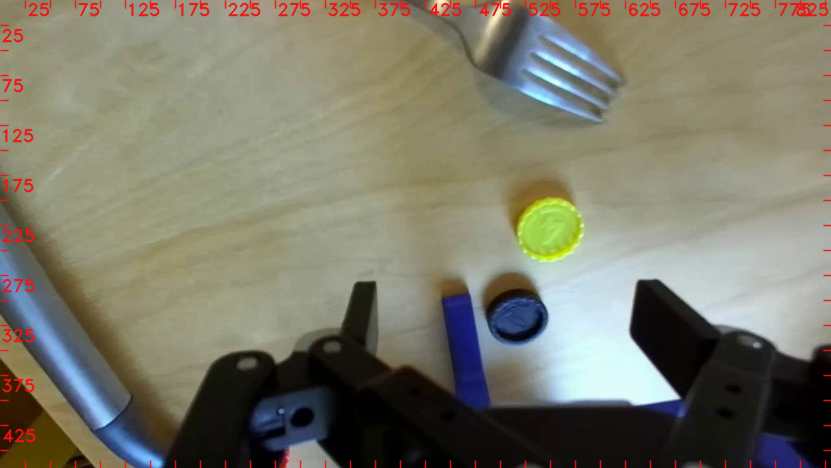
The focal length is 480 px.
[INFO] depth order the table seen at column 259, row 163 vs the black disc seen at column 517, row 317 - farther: the black disc
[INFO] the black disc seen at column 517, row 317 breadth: 0.03 metres
